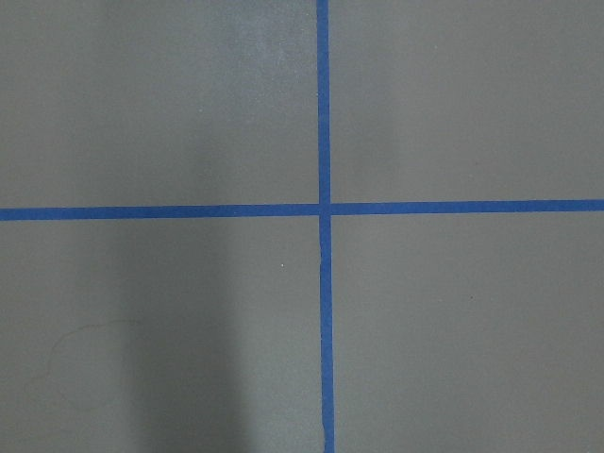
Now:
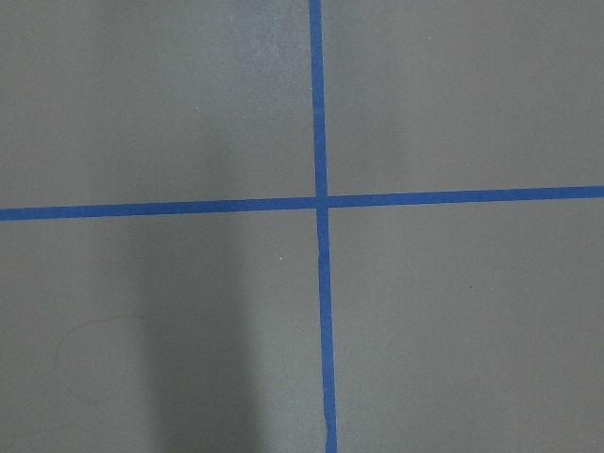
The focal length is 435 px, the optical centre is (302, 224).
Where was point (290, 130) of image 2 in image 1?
[294, 136]
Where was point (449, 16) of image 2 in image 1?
[456, 26]
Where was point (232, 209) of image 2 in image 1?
[234, 214]
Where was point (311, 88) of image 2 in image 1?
[317, 93]
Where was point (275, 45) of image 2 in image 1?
[281, 49]
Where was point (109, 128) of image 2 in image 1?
[108, 128]
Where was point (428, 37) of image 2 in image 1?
[435, 46]
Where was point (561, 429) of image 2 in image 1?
[556, 440]
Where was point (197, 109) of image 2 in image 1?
[200, 111]
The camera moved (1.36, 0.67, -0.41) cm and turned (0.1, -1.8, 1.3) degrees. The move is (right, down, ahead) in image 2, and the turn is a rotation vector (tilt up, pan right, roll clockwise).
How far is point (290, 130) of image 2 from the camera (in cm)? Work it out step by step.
Same point in image 1: (294, 136)
Lens distortion: small
Without the rotation = (294, 136) rotated by (-0.1, 1.8, -1.3) degrees = (306, 137)
Disparity in x = 306 - 290 = 16 px
Pixels from centre = 306 - 302 = 4 px
Depth = (focal length · move right - pixels from centre · move ahead) / disparity = (435 · 1.36 - 4 · (-0.41)) / 16 = (591.6 - (-1.64)) / 16 = 593.24 / 16 = 37.1 cm
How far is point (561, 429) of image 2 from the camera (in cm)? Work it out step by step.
Same point in image 1: (556, 440)
Lens distortion: small
Without the rotation = (556, 440) rotated by (-0.1, 1.8, -1.3) degrees = (580, 439)
Disparity in x = 580 - 561 = 19 px
Pixels from centre = 580 - 302 = 278 px
Depth = (focal length · move right - pixels from centre · move ahead) / disparity = (435 · 1.36 - 278 · (-0.41)) / 19 = (591.6 - (-113.98)) / 19 = 705.58 / 19 = 37.1 cm
